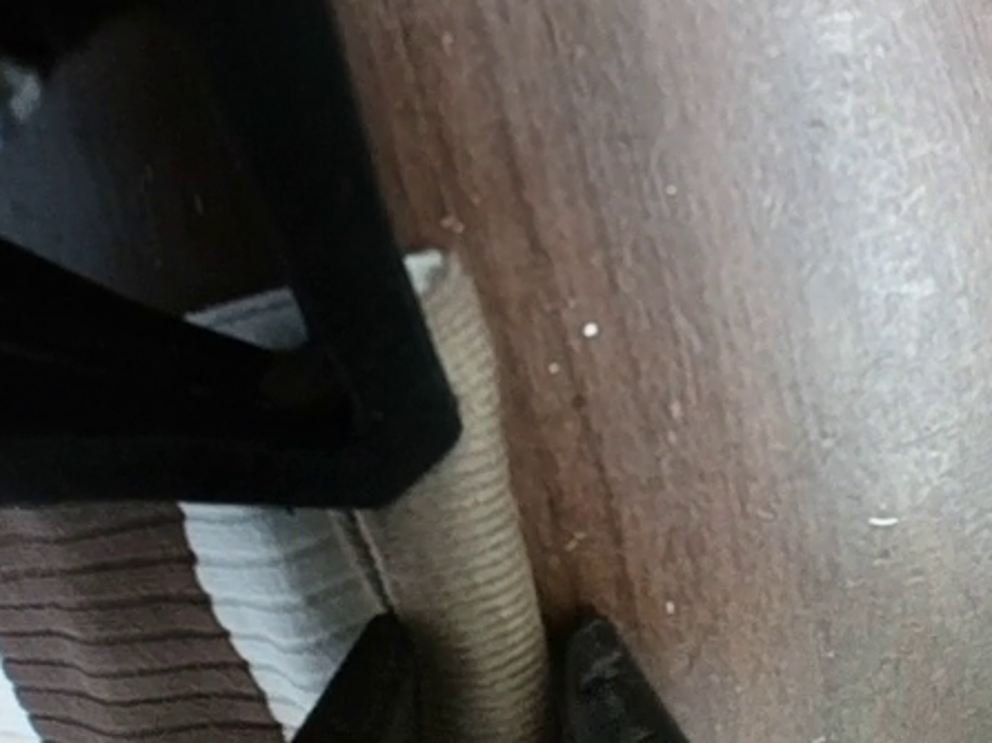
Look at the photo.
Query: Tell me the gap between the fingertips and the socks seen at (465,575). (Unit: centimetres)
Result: 1.7 cm
